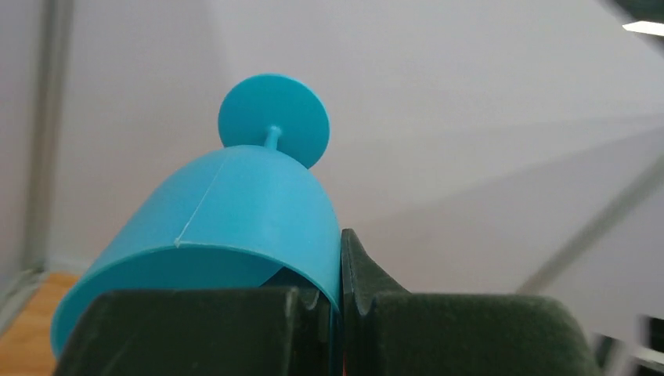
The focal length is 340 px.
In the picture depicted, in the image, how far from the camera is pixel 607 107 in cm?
69.7

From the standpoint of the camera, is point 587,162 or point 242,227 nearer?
point 242,227

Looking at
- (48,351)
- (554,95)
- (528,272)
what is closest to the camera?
(48,351)

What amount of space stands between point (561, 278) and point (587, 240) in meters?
0.121

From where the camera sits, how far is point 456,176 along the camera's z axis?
747 millimetres

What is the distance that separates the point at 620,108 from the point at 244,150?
86.7 cm

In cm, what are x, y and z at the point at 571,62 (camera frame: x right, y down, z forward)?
(43.9, -24.2, 62.7)

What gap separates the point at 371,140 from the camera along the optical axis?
66.7cm

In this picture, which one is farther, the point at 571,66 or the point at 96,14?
the point at 571,66

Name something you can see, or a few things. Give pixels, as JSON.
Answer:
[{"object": "teal wine glass", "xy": [235, 211]}]

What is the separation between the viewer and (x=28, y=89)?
50.4 centimetres

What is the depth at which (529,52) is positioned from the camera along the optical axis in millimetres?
606

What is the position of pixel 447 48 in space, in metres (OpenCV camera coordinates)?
(0.190, -0.247, 0.583)

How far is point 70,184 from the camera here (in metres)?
0.630

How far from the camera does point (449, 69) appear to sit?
0.605 metres

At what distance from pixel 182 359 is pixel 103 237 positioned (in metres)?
0.835

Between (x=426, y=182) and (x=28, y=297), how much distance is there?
0.811m

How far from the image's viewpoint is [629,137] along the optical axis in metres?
0.751
